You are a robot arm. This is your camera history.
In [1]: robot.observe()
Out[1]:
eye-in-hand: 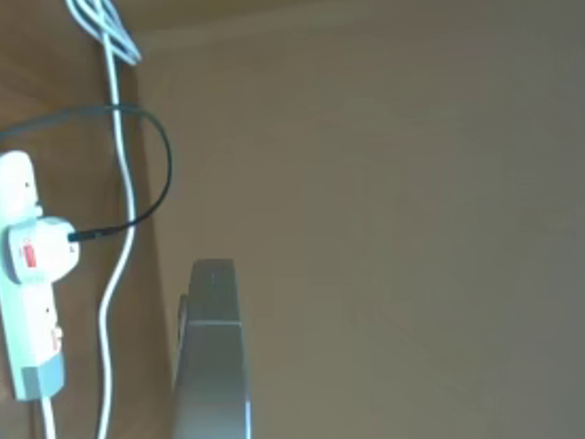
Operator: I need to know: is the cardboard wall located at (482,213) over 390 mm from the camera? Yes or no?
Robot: yes
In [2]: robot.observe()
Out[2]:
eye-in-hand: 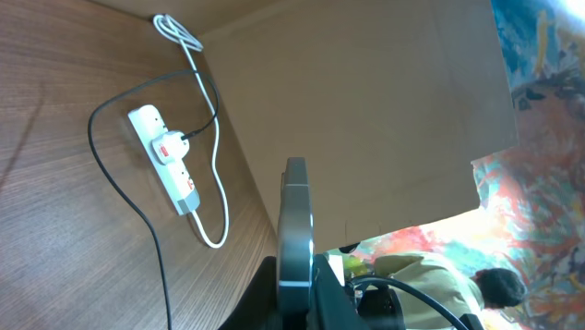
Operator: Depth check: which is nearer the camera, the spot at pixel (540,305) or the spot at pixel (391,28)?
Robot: It looks like the spot at pixel (391,28) is nearer.
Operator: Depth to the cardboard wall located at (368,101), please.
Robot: 847 mm, roughly.
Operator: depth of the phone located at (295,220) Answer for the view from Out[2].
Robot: I'd estimate 76 mm.
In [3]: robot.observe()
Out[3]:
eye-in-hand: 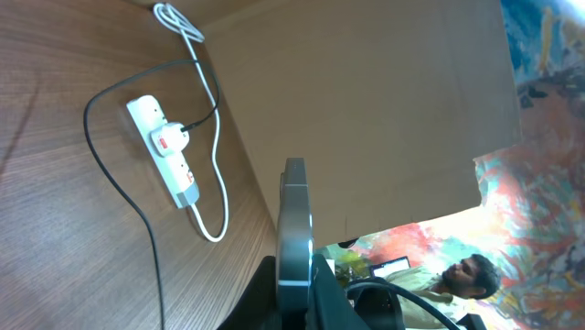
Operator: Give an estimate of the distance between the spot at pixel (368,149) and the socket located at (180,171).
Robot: About 555 mm apart.
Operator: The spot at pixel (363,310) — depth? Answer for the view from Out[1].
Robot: I'd say 917 mm.
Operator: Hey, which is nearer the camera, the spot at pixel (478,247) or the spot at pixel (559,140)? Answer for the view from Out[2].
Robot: Should be the spot at pixel (559,140).
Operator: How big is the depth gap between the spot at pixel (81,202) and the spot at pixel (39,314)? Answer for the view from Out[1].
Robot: 169 mm farther.
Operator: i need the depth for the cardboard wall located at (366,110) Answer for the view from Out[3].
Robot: 843 mm.
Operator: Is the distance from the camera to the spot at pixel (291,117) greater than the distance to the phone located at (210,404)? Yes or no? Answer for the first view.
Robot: yes
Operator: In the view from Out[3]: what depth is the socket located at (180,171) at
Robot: 527 mm or so.
